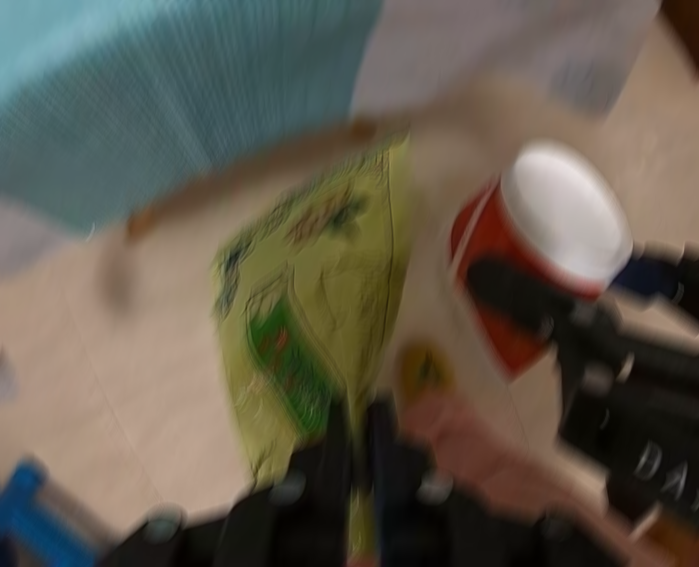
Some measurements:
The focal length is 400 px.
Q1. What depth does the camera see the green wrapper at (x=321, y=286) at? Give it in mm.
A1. 109

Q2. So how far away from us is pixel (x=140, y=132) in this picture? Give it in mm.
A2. 193

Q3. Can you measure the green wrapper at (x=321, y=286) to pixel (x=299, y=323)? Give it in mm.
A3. 12

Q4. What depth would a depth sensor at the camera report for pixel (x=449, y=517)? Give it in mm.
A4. 63

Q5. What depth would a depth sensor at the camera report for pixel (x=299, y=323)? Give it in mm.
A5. 110

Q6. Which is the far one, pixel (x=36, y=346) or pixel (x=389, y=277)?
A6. pixel (x=36, y=346)

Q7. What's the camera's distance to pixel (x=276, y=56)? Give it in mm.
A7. 185

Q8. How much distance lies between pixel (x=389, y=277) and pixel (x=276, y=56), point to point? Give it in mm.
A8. 150

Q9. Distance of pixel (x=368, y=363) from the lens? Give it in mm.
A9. 103

